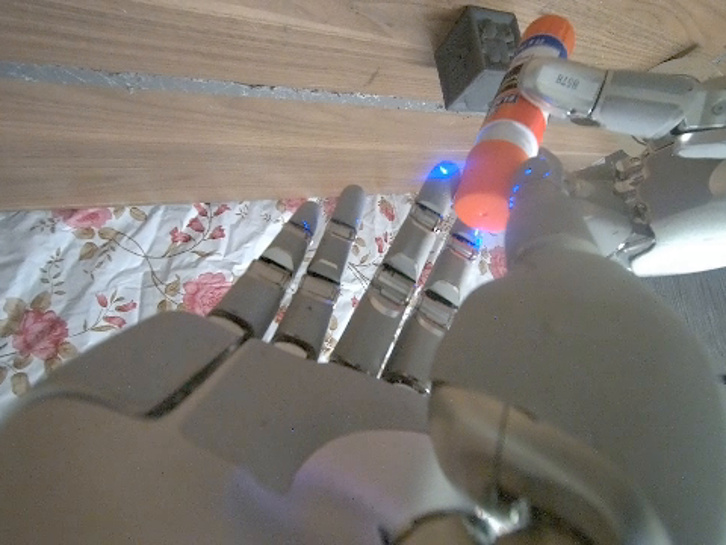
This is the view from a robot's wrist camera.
How far apart are the point at (52, 305) and the point at (177, 24) in real space, point to point? Tell me briefly.
I get 0.39 m.
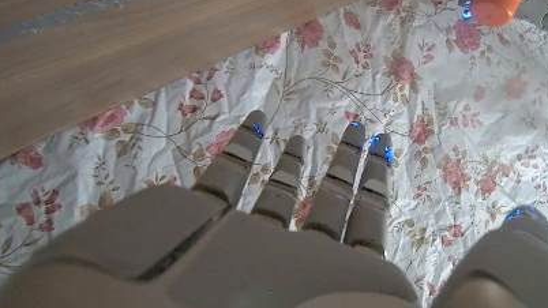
How far apart are the point at (160, 176) and the point at (526, 42) in real space, point to point? Tell me briefly.
I get 0.93 m.
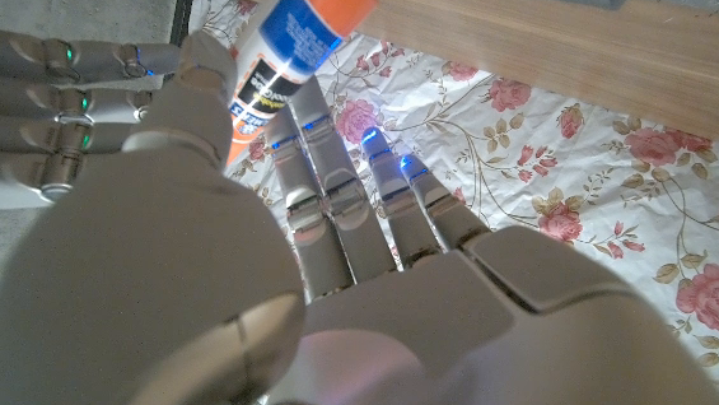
How far apart are the point at (264, 148) and the point at (579, 166) in real space, point to point? Tell me briefly.
I get 0.60 m.
